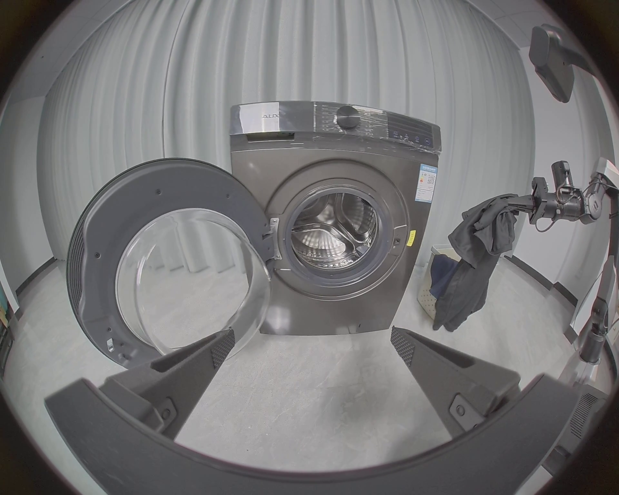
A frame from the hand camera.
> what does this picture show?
a dark grey front-loading washing machine with its round door open, seen between a gripper's jaws, with another robot arm holding a dark cloth on the right.
> Estimate how far from the lens the washing machine @ 335,213 is. Roughly is fine. Write numbers in words.
seventy-six centimetres
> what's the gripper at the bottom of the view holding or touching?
nothing, its jaws look open and empty
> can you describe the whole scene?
a front-loading washing machine stands on a pale floor in front of light grey curtains, with its door swung open to the left and an empty-looking metal drum. on the right, a robot arm holds up a dark piece of fabric beside a light basket with dark blue cloth in it. the open jaws of a gripper stick up from the bottom of the view.
